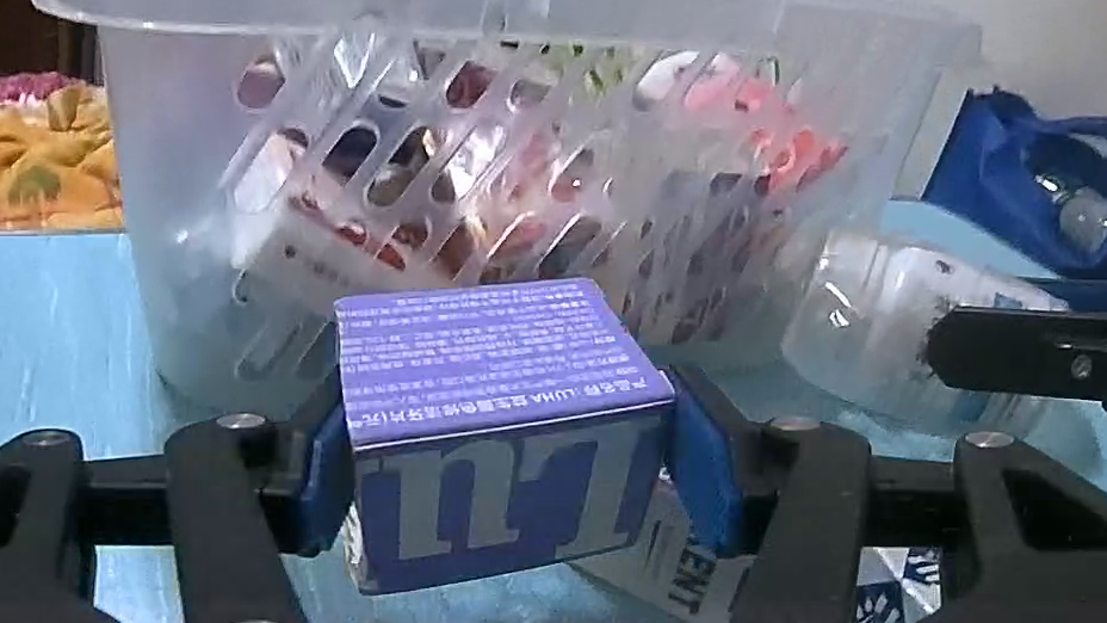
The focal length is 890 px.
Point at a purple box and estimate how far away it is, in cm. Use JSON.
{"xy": [505, 413], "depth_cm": 12.8}
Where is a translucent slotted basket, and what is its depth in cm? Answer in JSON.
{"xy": [352, 94], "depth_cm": 20.3}
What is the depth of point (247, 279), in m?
0.219
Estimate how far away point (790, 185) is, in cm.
26.5
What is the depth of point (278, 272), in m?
0.221
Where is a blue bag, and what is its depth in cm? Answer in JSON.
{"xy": [995, 154], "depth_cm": 70.3}
